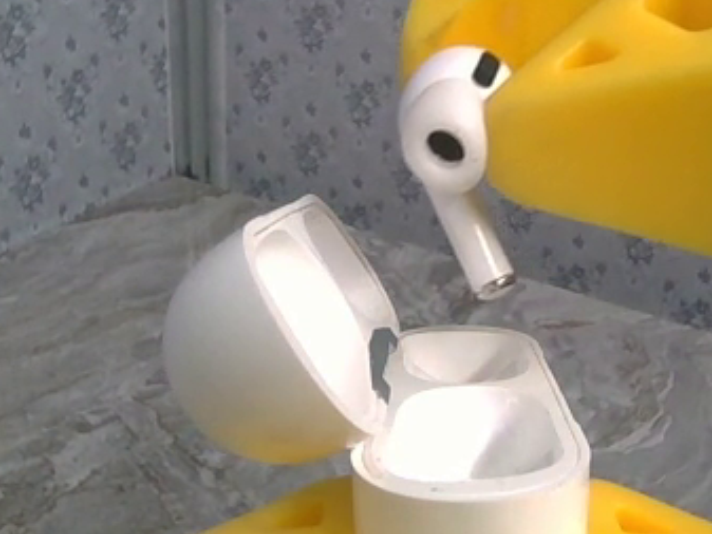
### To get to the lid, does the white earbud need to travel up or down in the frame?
down

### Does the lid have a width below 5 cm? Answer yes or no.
yes

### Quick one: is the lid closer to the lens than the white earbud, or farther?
closer

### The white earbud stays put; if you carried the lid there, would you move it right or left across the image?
right

